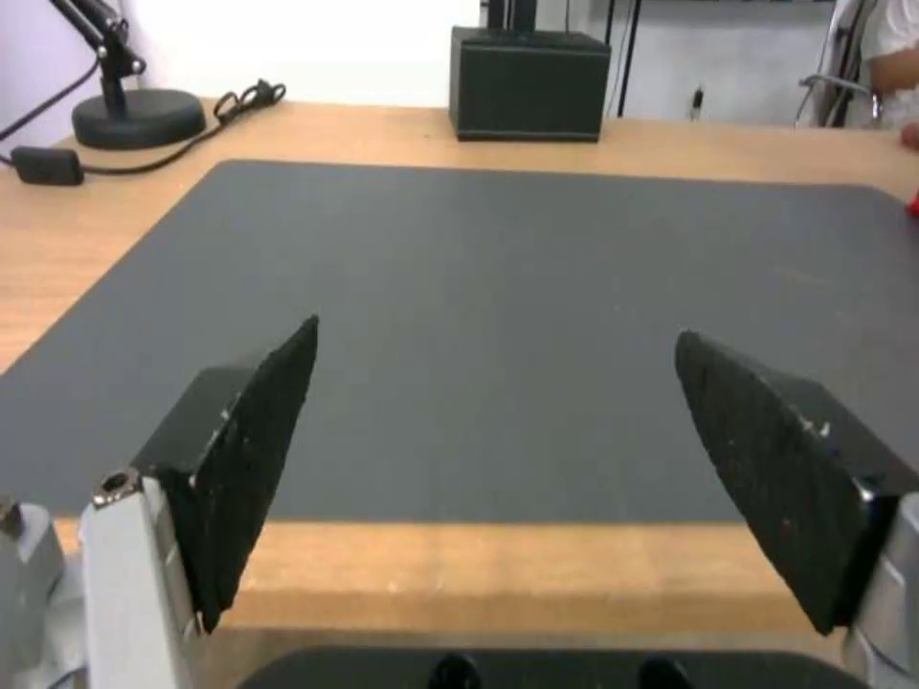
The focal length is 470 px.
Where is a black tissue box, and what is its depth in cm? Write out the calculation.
Position in the image: (527, 84)
Edges: (450, 83), (605, 90)
Span in pixels = √((605 − 450)² + (90 − 83)²) = 155 px
True span ≈ 20.6 cm
Depth = focal length × true span / span in pixels = 470 × 20.6 / 155 = 62.5 cm
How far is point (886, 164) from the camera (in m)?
0.658
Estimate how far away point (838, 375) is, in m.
0.307
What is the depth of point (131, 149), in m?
0.555
